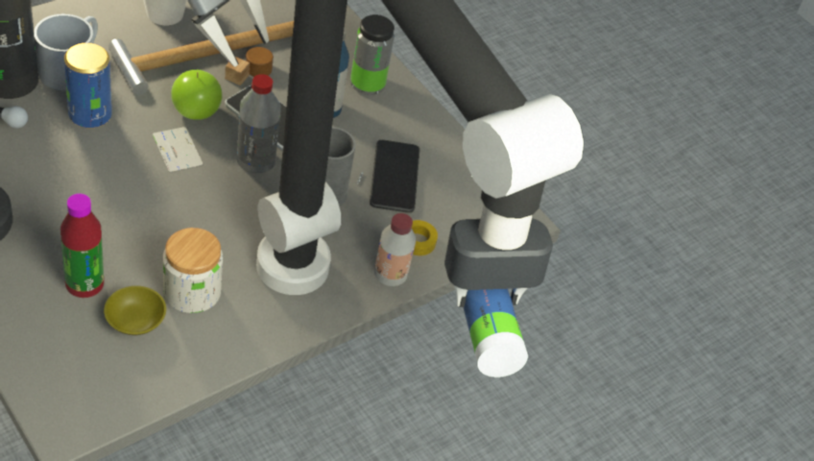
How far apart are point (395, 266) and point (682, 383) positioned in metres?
1.158

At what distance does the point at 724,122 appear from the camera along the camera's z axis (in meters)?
3.318

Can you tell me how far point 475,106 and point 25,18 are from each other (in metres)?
0.927

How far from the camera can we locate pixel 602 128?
3.231 metres

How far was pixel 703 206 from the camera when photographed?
3094 millimetres

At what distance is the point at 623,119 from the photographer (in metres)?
3.266

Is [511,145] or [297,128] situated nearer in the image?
[511,145]

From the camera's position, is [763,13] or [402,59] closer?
[402,59]

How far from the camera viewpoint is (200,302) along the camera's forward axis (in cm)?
171.0

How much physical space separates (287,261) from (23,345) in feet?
1.218

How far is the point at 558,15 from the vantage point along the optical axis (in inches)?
138.43

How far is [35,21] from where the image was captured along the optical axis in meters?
2.077

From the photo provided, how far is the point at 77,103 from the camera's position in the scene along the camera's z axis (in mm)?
1893

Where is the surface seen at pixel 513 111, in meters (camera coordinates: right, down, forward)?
(0.102, -0.114, 1.199)

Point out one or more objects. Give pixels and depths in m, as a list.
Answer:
- card [178, 149]: 1.932 m
- block [237, 72]: 2.030 m

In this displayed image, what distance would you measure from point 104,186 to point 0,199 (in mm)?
156

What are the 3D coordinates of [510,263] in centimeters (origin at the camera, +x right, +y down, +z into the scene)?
(10.7, 3.4, 129.3)
